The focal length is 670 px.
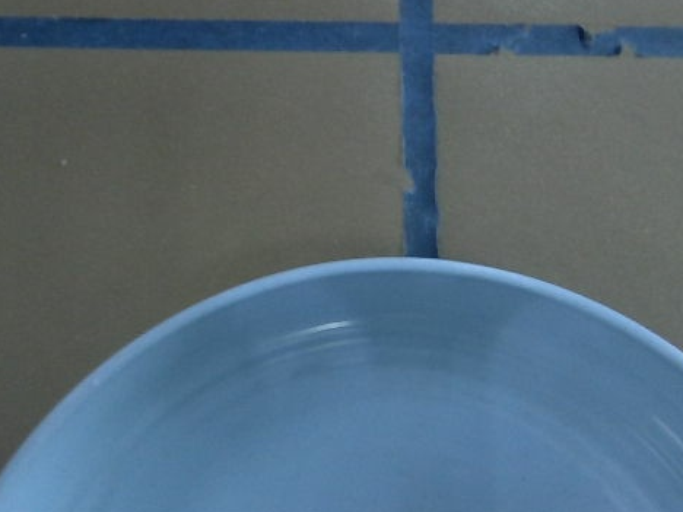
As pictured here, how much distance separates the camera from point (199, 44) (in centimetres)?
19.2

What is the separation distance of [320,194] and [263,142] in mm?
22

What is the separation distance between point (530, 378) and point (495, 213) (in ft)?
0.147

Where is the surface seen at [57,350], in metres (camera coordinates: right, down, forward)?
(-0.073, 0.024, 0.170)

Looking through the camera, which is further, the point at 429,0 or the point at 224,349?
the point at 429,0

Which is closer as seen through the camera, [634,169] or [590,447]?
[590,447]

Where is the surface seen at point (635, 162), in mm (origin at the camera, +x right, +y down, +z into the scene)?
(80, -25, 187)

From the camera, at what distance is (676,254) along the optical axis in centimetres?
18.1

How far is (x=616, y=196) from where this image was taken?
0.184m

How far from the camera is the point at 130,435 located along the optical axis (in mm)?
150

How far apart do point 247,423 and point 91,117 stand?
9.5 centimetres

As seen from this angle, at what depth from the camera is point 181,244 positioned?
17.8 cm

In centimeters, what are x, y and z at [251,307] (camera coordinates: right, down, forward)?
(-2.0, 1.1, 15.0)

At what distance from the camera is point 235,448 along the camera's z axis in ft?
0.529

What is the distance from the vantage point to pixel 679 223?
0.183 meters

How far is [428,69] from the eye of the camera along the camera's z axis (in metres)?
0.192

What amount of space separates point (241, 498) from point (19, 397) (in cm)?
6.2

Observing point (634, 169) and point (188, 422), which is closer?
point (188, 422)

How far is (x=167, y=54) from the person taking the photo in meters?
0.191

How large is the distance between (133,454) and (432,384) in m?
0.072

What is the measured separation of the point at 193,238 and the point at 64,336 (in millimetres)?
41
